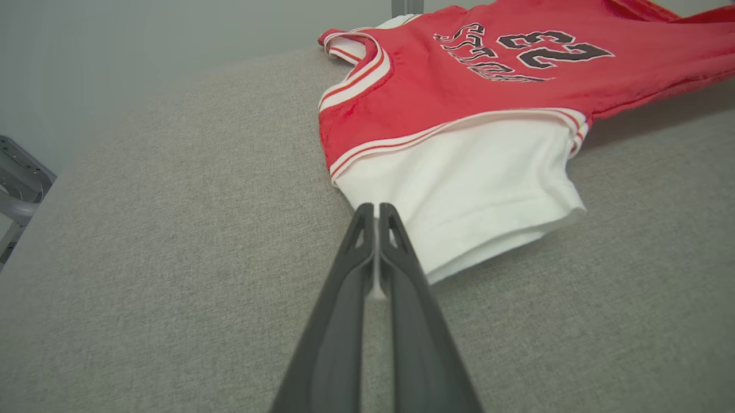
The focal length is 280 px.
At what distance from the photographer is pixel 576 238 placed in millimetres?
168

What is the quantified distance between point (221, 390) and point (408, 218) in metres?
0.129

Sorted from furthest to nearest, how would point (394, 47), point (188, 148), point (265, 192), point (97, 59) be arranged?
1. point (97, 59)
2. point (394, 47)
3. point (188, 148)
4. point (265, 192)

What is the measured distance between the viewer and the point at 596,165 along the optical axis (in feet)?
0.641

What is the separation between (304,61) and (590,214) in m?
0.327

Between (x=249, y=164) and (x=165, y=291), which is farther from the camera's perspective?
(x=249, y=164)

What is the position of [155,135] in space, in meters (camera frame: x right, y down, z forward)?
(-0.214, -0.063, 0.280)

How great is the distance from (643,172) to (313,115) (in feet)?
0.852

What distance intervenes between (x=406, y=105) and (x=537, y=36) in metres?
0.202

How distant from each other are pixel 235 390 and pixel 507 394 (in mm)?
134

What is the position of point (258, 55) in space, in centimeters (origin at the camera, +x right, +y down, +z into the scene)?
(-25.5, -33.5, 65.7)

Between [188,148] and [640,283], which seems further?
[188,148]

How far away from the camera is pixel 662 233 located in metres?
0.166

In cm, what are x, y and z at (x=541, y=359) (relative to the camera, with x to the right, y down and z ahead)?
(8.8, 8.2, 13.8)

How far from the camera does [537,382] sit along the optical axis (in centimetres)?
13.4

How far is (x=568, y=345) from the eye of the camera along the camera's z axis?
0.141 m

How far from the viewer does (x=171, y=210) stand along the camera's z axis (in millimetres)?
210

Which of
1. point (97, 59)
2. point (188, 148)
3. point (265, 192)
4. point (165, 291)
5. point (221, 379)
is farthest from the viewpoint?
point (97, 59)

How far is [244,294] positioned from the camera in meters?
0.165

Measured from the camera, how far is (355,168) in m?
0.192

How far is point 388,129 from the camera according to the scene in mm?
214

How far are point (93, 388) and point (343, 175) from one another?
0.184 metres

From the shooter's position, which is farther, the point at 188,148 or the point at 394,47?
the point at 394,47
